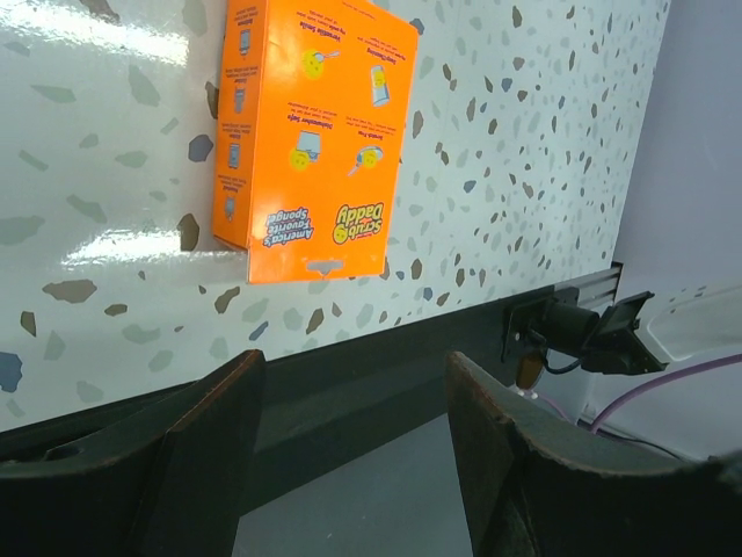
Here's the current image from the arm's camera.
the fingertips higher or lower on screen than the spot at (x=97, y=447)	Higher.
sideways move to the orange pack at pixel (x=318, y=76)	2.1 centimetres left.
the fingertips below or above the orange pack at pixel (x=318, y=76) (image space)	Below.
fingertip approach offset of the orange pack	14.8 centimetres.
